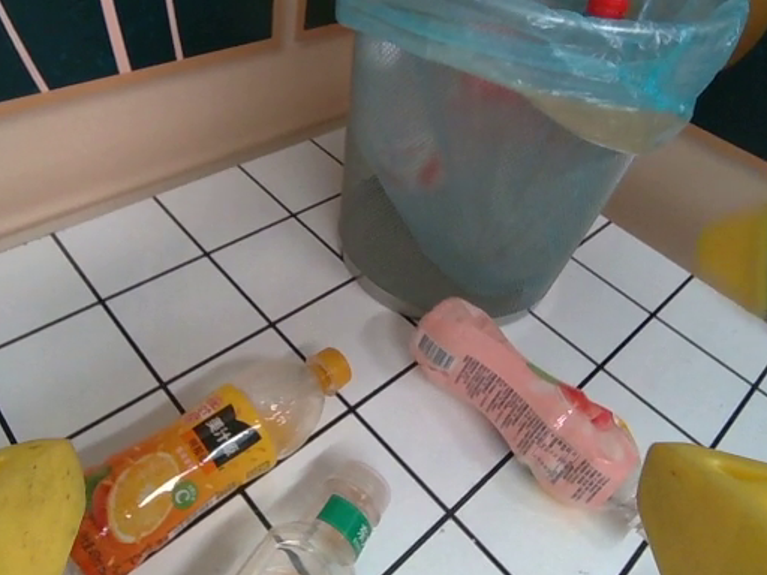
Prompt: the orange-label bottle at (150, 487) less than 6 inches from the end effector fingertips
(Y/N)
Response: N

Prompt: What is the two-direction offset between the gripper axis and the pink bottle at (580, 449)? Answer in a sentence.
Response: Aligning the claw with the pink bottle at (580, 449) in the gripper's own frame takes 5.6 inches to the right and 8.2 inches down.

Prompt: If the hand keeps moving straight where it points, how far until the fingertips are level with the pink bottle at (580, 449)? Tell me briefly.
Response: Around 8.4 inches forward.

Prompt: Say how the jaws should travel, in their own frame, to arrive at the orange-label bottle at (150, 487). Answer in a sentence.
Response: In the end effector's own frame, reaching the orange-label bottle at (150, 487) takes a move of 4.5 inches to the left, 7.4 inches down and 6.5 inches forward.

